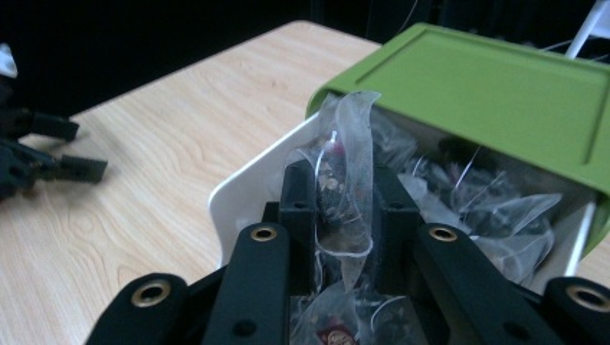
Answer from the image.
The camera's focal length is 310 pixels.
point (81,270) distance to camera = 24.4 centimetres
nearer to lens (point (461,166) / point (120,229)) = point (461,166)
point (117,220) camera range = 27.8 centimetres
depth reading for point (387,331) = 11.8 centimetres
